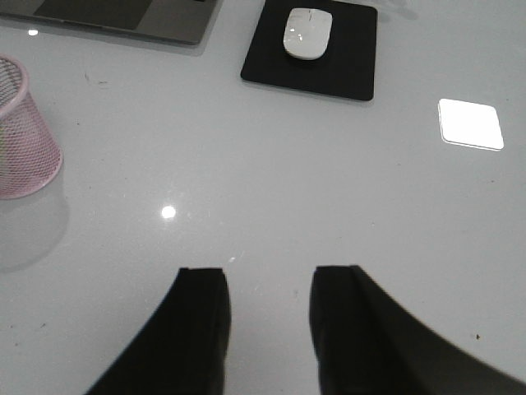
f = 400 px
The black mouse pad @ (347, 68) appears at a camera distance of 52 cm.
